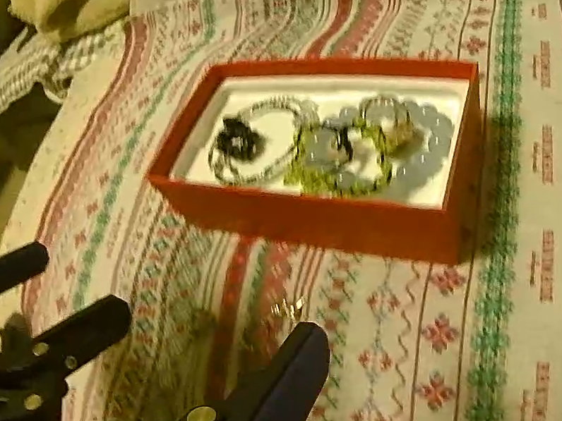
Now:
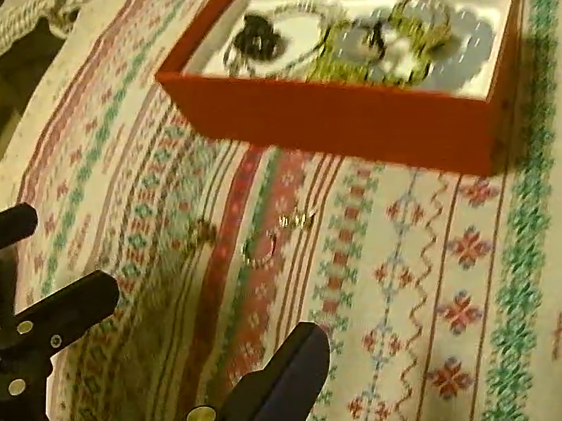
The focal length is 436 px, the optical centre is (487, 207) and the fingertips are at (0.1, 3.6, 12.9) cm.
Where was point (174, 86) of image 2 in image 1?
[163, 188]
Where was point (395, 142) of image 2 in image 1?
[368, 239]
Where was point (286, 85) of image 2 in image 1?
[264, 195]
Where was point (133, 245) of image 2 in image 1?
[142, 328]
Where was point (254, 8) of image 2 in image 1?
[233, 104]
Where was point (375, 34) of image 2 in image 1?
[343, 138]
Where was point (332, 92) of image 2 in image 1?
[306, 203]
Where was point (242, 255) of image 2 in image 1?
[241, 342]
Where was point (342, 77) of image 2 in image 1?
[314, 183]
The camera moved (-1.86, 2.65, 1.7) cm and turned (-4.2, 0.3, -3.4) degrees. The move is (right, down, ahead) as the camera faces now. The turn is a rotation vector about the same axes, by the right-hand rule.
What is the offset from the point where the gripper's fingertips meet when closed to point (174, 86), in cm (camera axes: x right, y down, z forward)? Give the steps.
Match in image 1: (163, 188)
Lens distortion: too large to triangulate
Estimated depth ~ 17.4 cm
Right of the camera ~ -16.0 cm
Down from the camera ~ -6.2 cm
Offset = (right, down, depth) - fingertips = (-16.0, -6.2, 17.4) - (0.1, 3.6, 12.9) = (-16.1, -9.8, 4.5) cm
Between the fingers? no
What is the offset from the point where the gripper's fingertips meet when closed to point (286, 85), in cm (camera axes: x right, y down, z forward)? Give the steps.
Match in image 1: (264, 195)
Lens distortion: too large to triangulate
Estimated depth ~ 16.3 cm
Right of the camera ~ -8.4 cm
Down from the camera ~ -5.1 cm
Offset = (right, down, depth) - fingertips = (-8.4, -5.1, 16.3) - (0.1, 3.6, 12.9) = (-8.5, -8.7, 3.4) cm
Between the fingers? no
